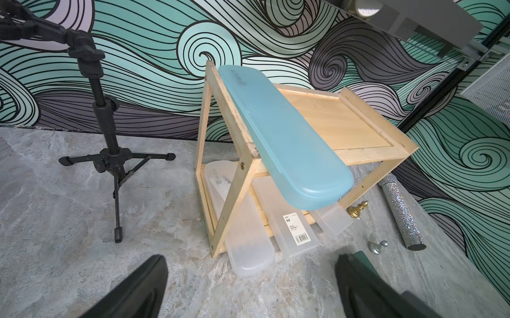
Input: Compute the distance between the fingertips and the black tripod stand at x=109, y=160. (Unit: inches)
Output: 11.7 inches.
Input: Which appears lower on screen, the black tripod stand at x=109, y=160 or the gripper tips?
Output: The gripper tips.
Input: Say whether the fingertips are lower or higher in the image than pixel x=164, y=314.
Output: Higher.
